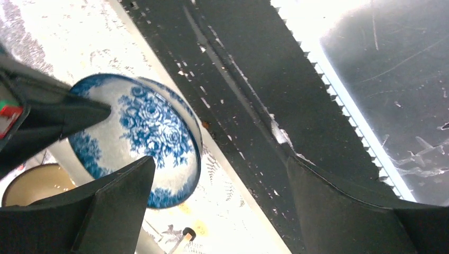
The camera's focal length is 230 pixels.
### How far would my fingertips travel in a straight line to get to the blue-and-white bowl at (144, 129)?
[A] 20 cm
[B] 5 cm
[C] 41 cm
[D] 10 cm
[D] 10 cm

